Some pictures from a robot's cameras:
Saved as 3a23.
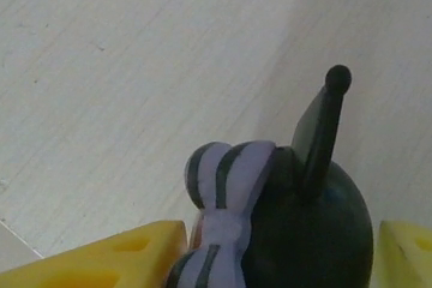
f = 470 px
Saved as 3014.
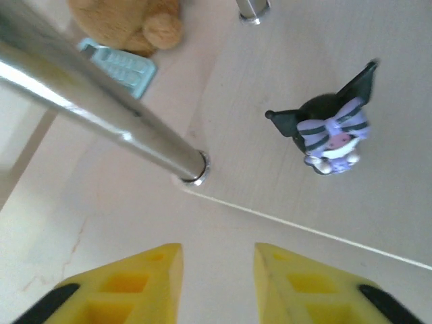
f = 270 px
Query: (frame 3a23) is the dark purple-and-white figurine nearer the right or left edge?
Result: Right
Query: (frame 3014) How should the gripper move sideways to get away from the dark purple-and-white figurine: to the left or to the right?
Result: Left
